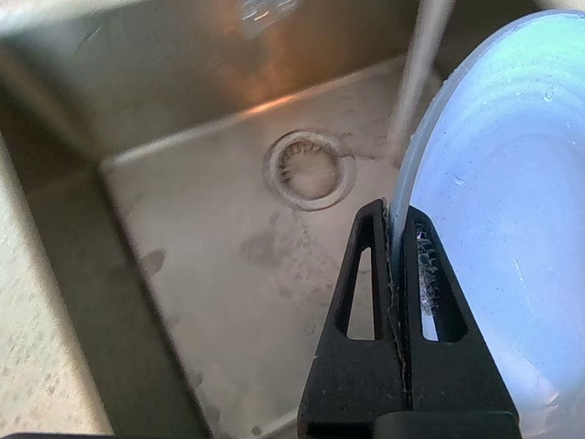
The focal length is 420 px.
- Compute the depth of the round strainer drain in camera coordinates. Roughly is fine. Answer in a sentence.
- From where the picture was taken, the round strainer drain is about 53 cm away.
- Please estimate how far the wet plate at pixel (553, 172) lies from the round strainer drain at pixel (308, 162). Roughly is fine. Answer in a sentence.
- The vector from the wet plate at pixel (553, 172) to the round strainer drain at pixel (308, 162) has a length of 37 cm.
- Width across the round strainer drain, please. Roughly is fine. Answer in a sentence.
- A grasp on the round strainer drain requires a jaw opening of about 11 cm.
- What depth does the camera see the wet plate at? Roughly is fine. Answer in a sentence.
- The wet plate sits 20 cm from the camera.
